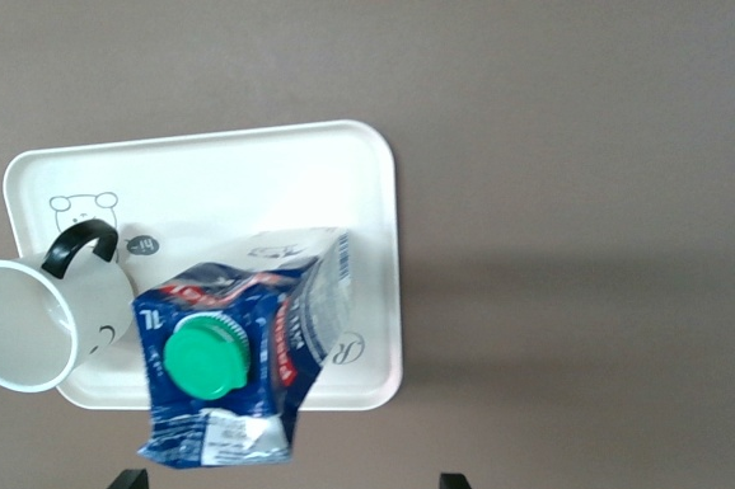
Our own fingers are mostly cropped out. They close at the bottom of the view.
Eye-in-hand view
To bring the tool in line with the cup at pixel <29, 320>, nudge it left.
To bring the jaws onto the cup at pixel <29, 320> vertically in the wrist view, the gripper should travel 23 mm up.
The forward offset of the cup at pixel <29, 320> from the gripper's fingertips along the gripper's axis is 227 mm.
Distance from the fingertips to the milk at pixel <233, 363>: 50 mm.
